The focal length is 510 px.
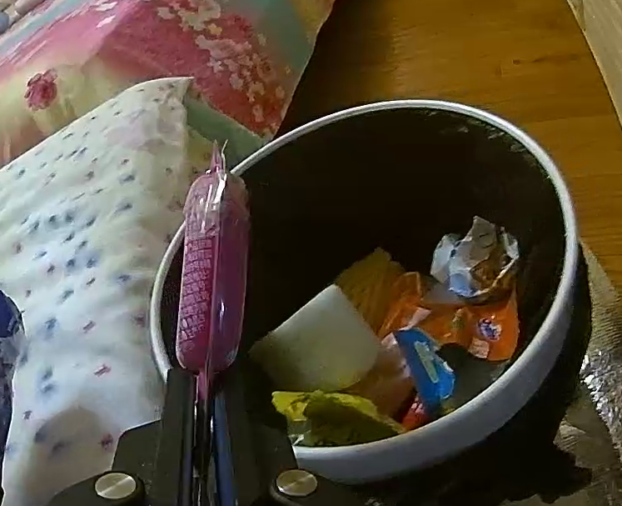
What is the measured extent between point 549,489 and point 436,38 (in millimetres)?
1154

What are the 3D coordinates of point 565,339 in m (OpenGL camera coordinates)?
(0.090, -0.029, -0.162)

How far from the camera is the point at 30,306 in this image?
0.239m

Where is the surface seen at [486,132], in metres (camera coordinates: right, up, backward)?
(0.084, 0.055, -0.226)

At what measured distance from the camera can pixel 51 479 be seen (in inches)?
6.26

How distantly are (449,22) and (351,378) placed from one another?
1.175m

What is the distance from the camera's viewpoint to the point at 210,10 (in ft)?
2.557

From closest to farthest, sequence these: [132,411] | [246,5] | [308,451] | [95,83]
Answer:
[308,451] < [132,411] < [95,83] < [246,5]

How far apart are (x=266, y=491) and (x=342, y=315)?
17.1 centimetres

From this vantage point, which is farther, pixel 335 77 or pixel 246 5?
pixel 335 77

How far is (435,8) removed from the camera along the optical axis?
4.079 feet

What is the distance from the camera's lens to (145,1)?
68.1 centimetres

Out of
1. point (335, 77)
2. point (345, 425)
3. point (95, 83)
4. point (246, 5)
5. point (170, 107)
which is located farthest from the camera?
point (335, 77)

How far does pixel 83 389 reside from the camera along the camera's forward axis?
0.185 m

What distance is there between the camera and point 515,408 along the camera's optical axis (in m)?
0.154

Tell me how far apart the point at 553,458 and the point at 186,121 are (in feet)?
1.150

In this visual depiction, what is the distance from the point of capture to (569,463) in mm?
184

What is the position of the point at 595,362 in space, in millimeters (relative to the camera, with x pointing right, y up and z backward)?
(224, -81, -346)

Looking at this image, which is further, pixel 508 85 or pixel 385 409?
pixel 508 85

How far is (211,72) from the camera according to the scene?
2.410 ft

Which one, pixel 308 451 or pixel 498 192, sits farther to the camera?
pixel 498 192

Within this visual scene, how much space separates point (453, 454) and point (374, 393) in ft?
0.309

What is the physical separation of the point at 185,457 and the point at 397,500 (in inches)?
3.76
